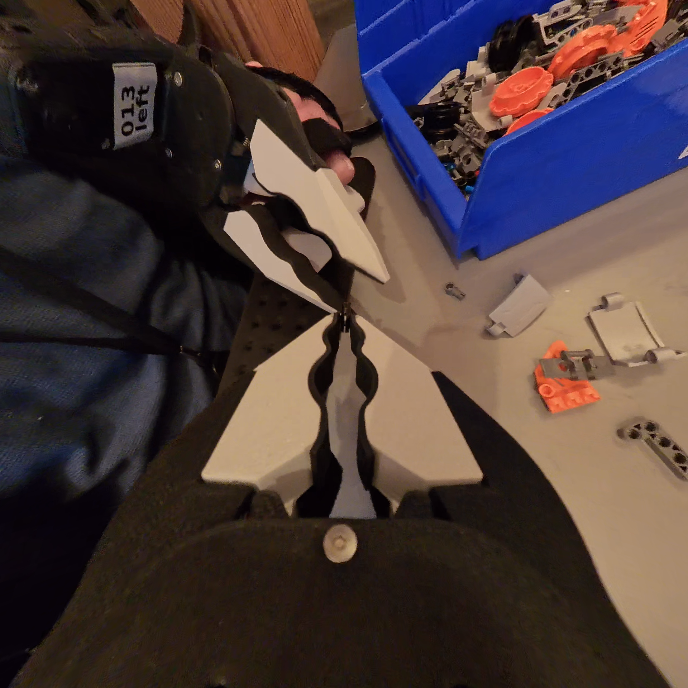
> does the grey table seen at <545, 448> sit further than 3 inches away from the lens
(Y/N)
Y.
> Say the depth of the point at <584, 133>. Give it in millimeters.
Approx. 127 millimeters.
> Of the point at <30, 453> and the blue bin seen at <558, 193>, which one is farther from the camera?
The point at <30, 453>.
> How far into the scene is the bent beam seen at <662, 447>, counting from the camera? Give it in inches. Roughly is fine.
Approx. 6 inches.
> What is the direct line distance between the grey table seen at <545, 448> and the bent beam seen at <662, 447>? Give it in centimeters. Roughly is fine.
Approx. 5 centimeters.
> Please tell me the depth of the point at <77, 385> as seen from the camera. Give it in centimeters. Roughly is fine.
Approx. 21 centimeters.
